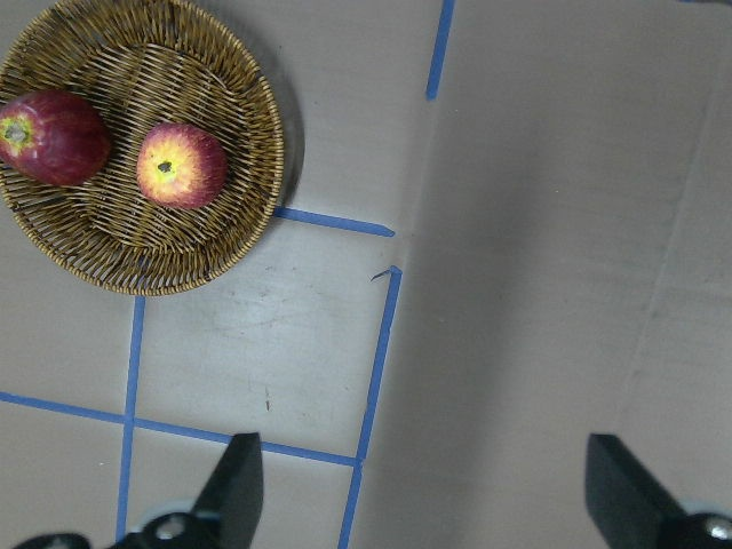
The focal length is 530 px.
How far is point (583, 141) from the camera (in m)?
0.47
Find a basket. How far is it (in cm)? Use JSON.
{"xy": [153, 62], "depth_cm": 46.1}
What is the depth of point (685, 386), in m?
0.51
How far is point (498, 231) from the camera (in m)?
0.48
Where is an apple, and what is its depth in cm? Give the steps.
Pixel: (181, 160)
Opposite edges: (137, 163), (226, 168)
Span in pixels = sqrt((226 - 137)^2 + (168 - 163)^2) = 89 px
Physical span: about 6.8 cm
Distance = focal length * physical span / span in pixels = 530 * 6.8 / 89 = 40.5 cm
